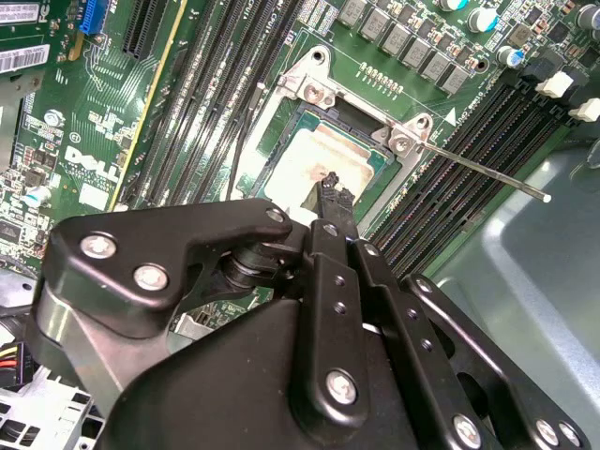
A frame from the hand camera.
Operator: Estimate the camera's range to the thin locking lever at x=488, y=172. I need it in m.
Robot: 0.126 m
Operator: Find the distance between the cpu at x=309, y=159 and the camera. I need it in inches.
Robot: 6.8 in
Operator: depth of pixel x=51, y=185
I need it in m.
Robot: 0.188 m
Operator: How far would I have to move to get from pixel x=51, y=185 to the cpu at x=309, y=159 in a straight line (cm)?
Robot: 13.3 cm
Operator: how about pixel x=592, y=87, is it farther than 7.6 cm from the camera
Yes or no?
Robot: Yes
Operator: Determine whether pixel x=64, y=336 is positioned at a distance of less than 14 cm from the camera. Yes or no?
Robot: Yes
